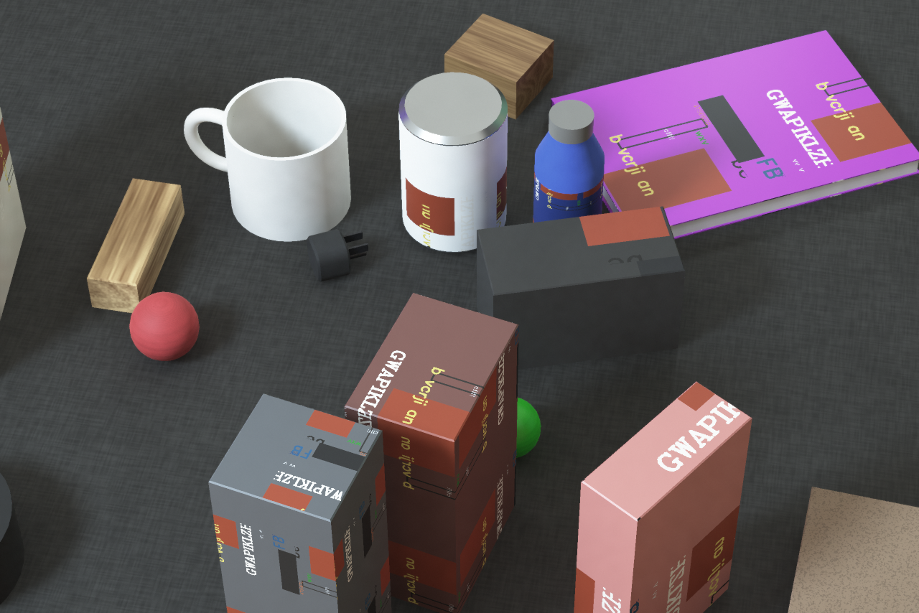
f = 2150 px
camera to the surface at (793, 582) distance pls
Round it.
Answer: roughly 1.3 m
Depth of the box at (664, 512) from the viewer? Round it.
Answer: roughly 1.2 m
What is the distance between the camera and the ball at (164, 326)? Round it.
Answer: roughly 1.4 m
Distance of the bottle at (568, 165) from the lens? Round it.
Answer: roughly 1.4 m
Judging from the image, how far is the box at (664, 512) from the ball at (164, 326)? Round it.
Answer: roughly 0.4 m
